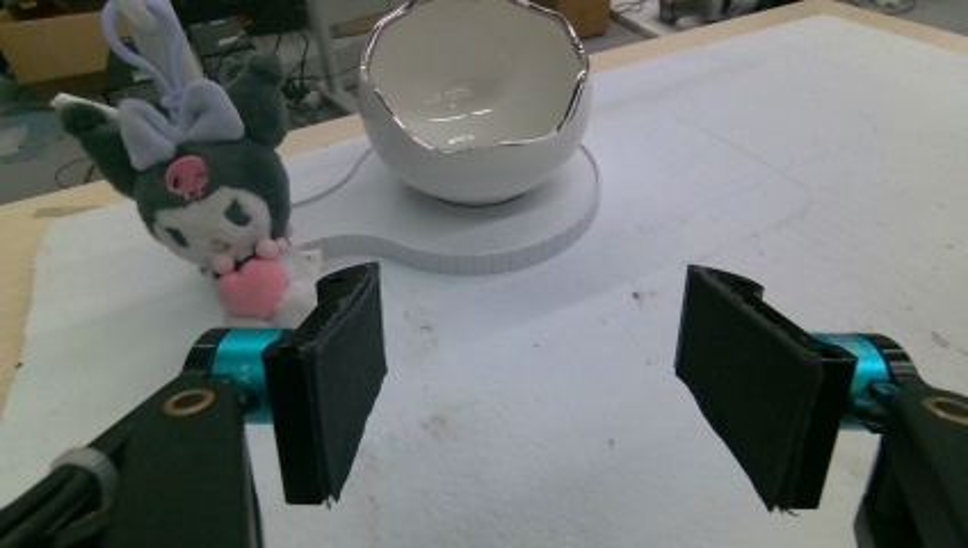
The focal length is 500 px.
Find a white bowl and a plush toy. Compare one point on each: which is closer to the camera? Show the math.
White bowl: pixel (476, 97), depth ~ 33.6 cm
Plush toy: pixel (186, 158), depth ~ 20.5 cm
Depths: 20.5 < 33.6
Closer to the camera: plush toy
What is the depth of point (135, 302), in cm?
27.5
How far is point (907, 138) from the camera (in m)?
0.378
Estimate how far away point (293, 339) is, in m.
0.073
